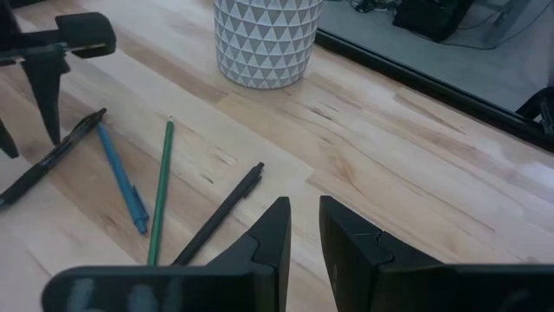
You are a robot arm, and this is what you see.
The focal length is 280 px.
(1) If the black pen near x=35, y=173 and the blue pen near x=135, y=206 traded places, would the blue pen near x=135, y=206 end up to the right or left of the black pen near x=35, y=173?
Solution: left
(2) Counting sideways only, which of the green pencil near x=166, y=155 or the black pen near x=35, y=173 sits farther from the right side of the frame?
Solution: the black pen
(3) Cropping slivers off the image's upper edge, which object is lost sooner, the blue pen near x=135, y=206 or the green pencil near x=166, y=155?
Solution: the green pencil
